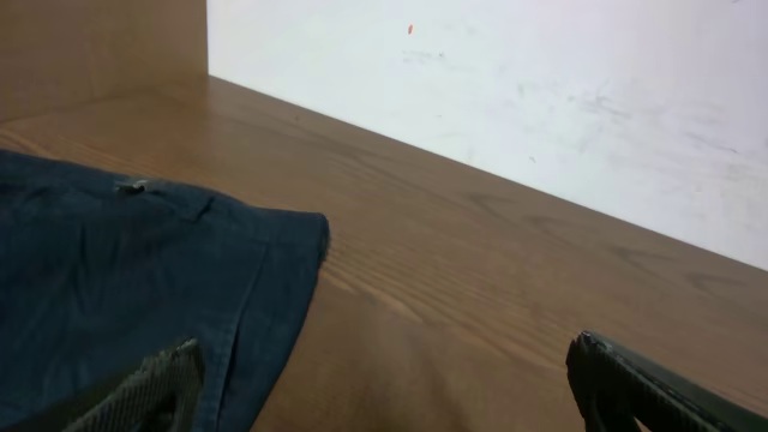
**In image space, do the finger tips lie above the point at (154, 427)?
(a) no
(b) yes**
(b)

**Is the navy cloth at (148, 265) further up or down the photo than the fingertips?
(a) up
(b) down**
(a)

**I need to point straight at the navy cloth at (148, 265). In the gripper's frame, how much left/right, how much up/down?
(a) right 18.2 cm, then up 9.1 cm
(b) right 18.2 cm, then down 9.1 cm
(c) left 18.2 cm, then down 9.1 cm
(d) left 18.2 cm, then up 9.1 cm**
(c)

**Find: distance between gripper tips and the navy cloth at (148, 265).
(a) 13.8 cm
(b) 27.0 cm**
(b)

